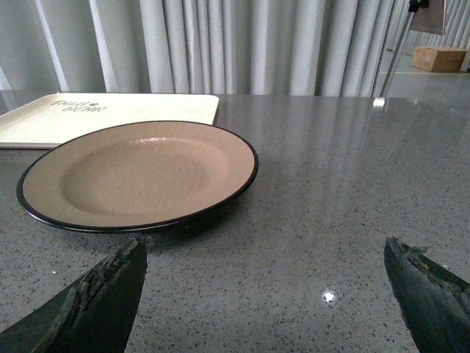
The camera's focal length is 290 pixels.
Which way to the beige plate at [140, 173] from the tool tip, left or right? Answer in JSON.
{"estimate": "left"}
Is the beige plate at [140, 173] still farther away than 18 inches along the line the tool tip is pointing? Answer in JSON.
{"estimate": false}
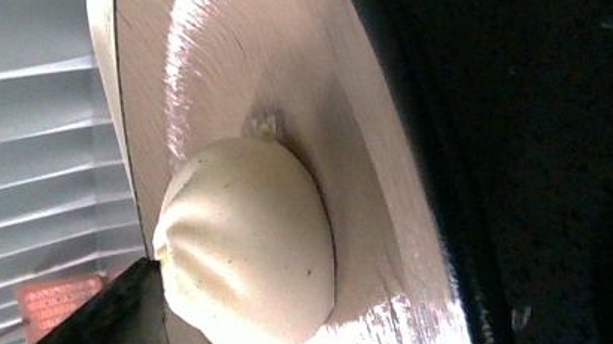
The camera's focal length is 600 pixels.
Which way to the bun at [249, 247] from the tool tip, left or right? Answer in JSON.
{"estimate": "left"}
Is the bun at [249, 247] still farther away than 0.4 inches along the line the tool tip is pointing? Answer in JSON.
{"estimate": true}
